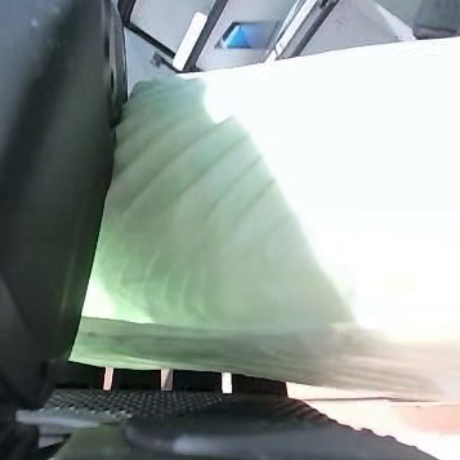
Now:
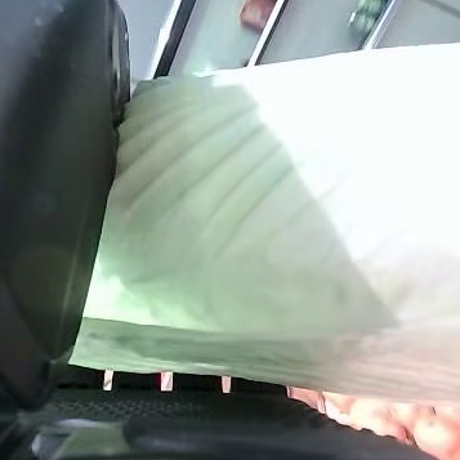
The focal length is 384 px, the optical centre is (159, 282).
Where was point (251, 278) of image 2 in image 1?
moved
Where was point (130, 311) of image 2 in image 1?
moved
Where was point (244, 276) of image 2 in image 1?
moved
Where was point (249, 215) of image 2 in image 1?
moved
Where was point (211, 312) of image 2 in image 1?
moved
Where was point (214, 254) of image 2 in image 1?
moved
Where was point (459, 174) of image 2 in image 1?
out of view
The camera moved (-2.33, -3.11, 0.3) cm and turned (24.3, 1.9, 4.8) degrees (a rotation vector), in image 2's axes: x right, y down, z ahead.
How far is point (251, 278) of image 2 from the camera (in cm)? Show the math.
Same point in image 1: it moved, so can't triangulate
Depth ≈ 8.4 cm
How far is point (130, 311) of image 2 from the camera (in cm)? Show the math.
Same point in image 1: it moved, so can't triangulate
Depth ≈ 9.0 cm
